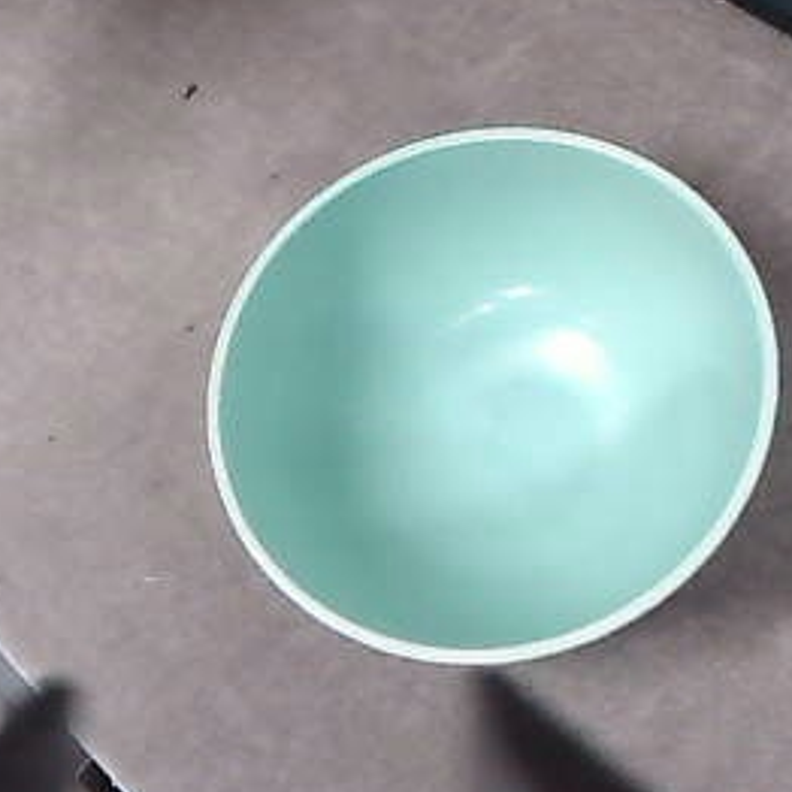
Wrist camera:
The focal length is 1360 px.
How wide must the gripper open to fit around the teal bowl seen at (494, 382)? -> 0.123 m.
